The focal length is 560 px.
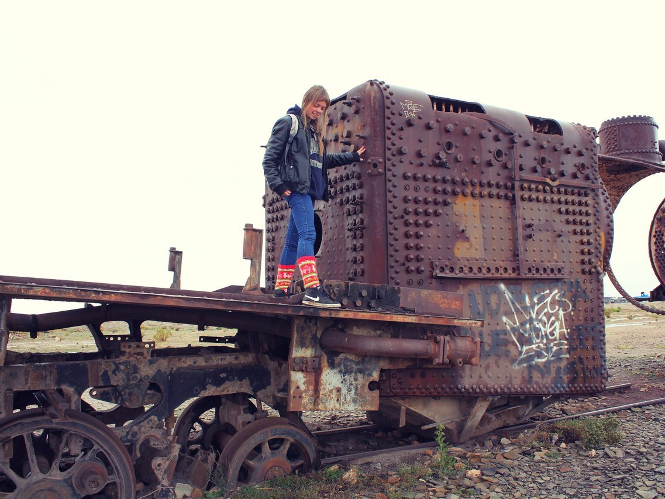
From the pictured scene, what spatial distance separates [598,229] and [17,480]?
19.7 feet

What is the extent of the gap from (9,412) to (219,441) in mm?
1698

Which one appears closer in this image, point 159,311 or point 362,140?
point 159,311

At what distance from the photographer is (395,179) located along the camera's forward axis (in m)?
5.16

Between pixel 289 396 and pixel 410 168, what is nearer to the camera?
pixel 289 396

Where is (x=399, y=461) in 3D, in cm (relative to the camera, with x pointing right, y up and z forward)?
(61, -195, 510)

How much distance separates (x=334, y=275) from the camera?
216 inches

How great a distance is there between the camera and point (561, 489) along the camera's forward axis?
14.5ft

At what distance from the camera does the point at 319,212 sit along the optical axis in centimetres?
582

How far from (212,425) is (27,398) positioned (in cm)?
149

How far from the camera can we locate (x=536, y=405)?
610cm

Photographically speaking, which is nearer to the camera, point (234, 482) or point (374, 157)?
point (234, 482)

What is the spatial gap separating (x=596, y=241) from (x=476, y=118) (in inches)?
80.5

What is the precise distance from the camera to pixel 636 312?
3616cm

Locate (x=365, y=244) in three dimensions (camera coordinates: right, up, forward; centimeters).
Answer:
(30, 4, 509)

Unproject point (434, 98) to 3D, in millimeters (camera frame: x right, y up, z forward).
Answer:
(1042, 1544, 5674)

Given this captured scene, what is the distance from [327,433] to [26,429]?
10.7 feet

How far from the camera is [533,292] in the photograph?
578cm

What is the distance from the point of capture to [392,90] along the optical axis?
527 cm

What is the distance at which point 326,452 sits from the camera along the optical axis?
5.42 metres

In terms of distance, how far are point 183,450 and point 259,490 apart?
43.1 inches
